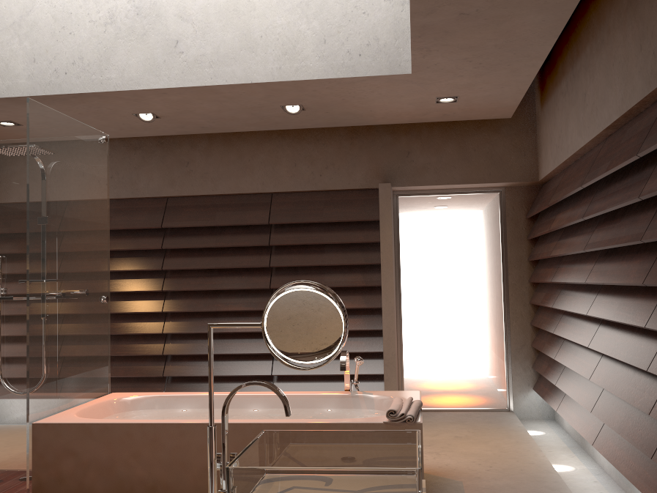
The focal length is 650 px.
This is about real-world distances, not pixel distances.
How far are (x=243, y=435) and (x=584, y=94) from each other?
2835 mm

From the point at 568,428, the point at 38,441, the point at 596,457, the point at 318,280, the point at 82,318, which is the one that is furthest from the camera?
the point at 318,280

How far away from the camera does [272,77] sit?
13.9 feet

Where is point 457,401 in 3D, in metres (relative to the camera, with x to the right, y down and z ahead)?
(1.16, 1.39, 5.79)

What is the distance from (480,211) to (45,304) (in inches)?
148

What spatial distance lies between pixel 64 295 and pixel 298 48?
2.10m

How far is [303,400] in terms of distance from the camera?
401 centimetres

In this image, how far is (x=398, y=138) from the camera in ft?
18.7

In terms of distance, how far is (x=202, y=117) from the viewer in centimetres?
513

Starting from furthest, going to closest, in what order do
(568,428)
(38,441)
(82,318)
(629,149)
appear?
(568,428) → (82,318) → (38,441) → (629,149)

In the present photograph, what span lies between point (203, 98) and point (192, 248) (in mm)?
1729

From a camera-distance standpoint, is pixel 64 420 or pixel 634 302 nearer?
pixel 634 302

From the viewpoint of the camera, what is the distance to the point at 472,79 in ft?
14.0

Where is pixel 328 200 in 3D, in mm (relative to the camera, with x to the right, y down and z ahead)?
(1, -411, 5786)

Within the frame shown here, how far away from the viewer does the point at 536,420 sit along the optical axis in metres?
5.62

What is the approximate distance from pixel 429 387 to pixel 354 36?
10.5 feet

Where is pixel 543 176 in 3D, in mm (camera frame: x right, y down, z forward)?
(1770, -578, 5295)

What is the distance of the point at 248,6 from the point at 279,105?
777 mm

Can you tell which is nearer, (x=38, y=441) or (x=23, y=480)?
(x=38, y=441)

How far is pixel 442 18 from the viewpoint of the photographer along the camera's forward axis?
3262 millimetres

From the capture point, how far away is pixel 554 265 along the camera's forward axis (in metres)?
4.93

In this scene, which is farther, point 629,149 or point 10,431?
point 10,431

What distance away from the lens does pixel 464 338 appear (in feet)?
19.1
